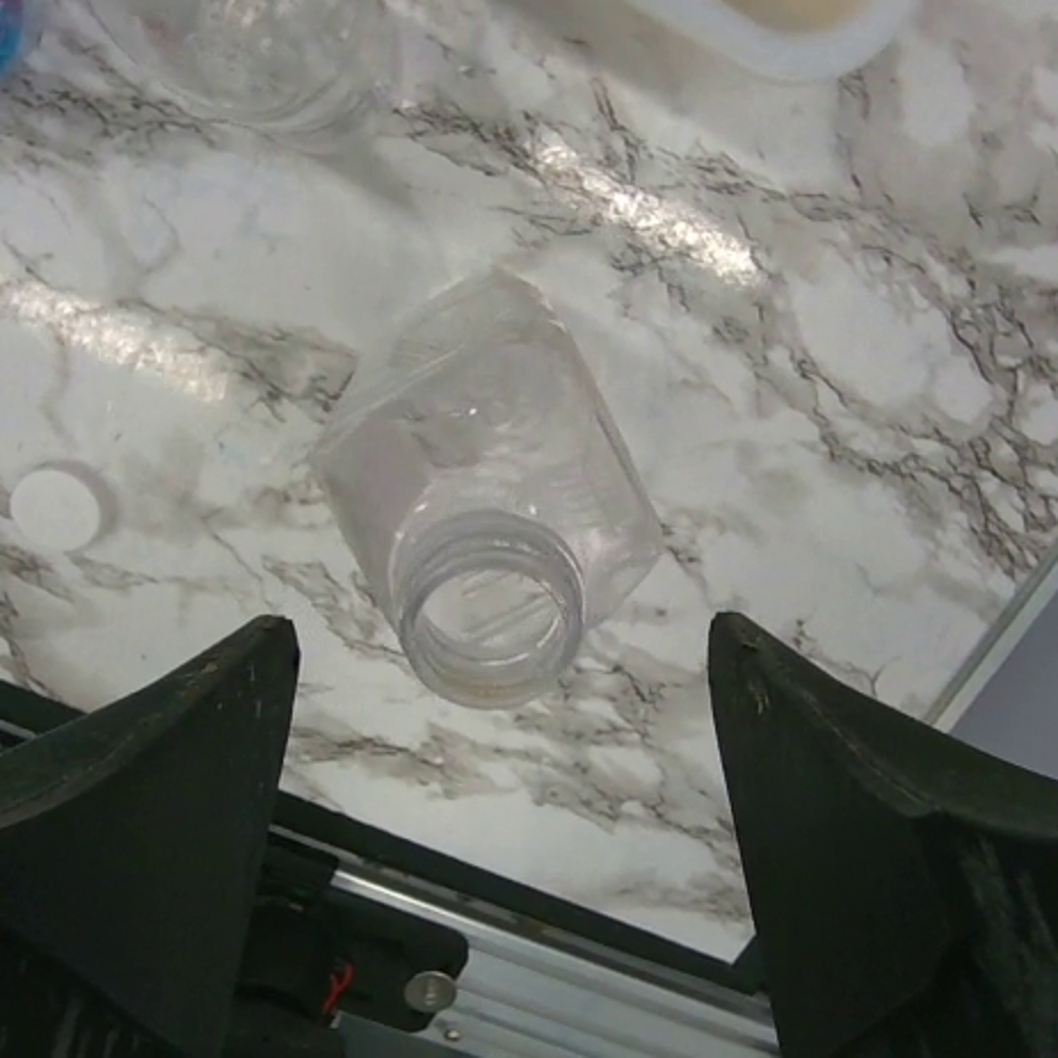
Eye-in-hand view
- If this image were split down the middle into two tiles, which tile would lack the loose white cap seen at (60, 506), left or right?
- Right.
- Suppose a tracker confused the two and placed the loose white cap seen at (60, 506) at the yellow-green-labelled bottle seen at (485, 533)'s location. In the image, is its error toward the left or right?
- Right.
- If the camera may only move in a straight line, which of the loose white cap seen at (60, 506) or the yellow-green-labelled bottle seen at (485, 533) is the shorter trip to bump?
- The yellow-green-labelled bottle.
